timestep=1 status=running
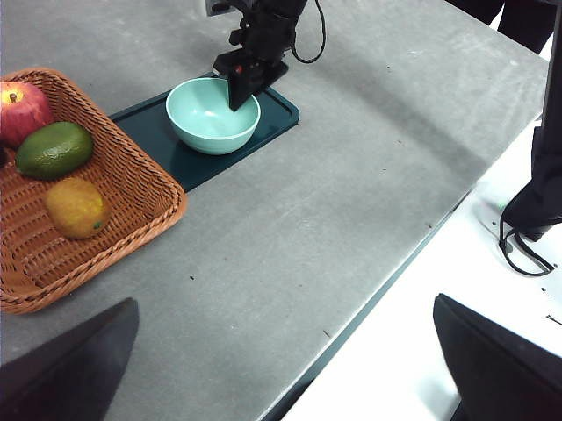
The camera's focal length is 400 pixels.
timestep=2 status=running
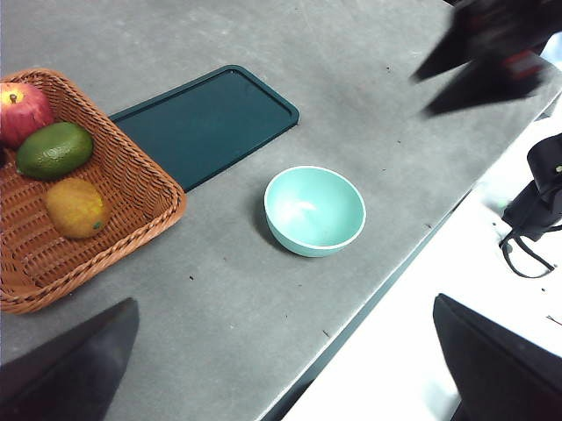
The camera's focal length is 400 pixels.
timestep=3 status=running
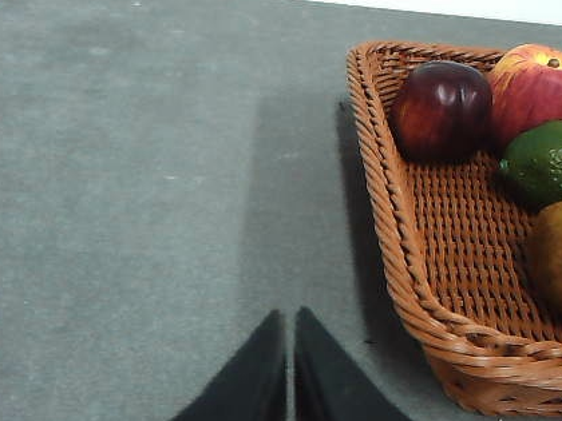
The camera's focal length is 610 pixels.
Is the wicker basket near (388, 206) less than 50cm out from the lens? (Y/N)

Y.

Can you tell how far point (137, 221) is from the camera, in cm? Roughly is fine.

Roughly 33cm.

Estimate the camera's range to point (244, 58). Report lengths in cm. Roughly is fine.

Roughly 54cm.

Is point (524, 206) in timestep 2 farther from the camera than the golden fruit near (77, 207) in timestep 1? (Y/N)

Y.

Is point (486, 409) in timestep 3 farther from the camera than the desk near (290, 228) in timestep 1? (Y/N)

N.

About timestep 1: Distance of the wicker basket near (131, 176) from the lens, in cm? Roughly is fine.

Roughly 45cm.

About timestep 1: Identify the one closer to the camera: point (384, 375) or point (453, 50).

Point (384, 375).

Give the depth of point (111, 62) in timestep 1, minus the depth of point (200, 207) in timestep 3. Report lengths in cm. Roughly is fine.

28cm.

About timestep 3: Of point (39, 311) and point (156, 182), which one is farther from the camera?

Point (156, 182).

